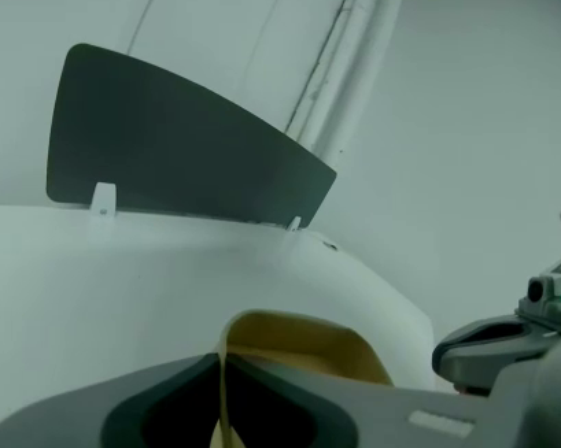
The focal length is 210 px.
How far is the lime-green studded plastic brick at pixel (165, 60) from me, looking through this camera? Not found
what is distance of the surface at (321, 367) to the camera 169 mm
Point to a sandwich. Not in view
How far would I have to move to get from the surface at (248, 371) to the dark divider panel at pixel (180, 148) in a straight line? 359 mm
how far is it the surface at (150, 196) to the surface at (220, 197) 163 mm
